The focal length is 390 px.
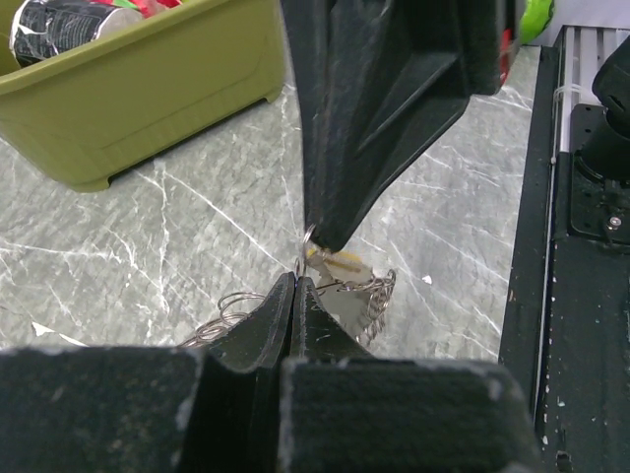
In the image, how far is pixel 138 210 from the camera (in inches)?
17.94

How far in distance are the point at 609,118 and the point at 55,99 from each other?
53.4 cm

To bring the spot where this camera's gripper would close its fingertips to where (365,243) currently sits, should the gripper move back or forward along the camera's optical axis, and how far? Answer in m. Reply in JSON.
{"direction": "forward", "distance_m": 0.250}

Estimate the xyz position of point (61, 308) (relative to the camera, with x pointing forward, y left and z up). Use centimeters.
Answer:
(39.1, 25.9, -7.2)

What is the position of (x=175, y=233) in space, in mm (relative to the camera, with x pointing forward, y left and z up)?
(431, 155, 7)

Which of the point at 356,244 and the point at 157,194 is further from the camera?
the point at 157,194

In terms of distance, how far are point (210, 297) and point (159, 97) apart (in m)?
0.230

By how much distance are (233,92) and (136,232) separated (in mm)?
209

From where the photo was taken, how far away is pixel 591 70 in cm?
51.6

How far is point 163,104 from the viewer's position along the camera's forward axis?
0.437m

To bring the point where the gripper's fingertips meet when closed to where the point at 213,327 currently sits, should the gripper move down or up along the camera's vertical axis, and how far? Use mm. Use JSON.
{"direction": "down", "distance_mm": 66}

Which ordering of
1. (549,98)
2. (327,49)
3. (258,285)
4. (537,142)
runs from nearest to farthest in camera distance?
(327,49) < (258,285) < (537,142) < (549,98)

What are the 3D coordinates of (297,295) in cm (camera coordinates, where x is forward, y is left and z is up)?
(12.2, 0.5, -1.8)

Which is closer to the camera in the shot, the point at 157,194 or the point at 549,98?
the point at 157,194

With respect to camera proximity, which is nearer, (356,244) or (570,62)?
(356,244)

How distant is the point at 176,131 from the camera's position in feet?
1.559

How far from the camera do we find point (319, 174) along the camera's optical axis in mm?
127

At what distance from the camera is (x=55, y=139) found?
0.393 meters

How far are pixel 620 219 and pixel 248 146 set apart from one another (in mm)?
418

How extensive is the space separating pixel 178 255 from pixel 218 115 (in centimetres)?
19.7

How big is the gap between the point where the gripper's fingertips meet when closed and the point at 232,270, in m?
0.260

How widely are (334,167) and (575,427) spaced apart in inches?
11.97

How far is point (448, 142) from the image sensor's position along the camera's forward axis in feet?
1.536

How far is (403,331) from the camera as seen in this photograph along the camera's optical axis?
34.5 cm

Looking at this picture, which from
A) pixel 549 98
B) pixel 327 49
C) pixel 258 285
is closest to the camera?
pixel 327 49

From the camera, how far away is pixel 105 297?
394mm

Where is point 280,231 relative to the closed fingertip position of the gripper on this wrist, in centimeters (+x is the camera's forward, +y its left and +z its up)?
(26.9, 3.1, 2.6)
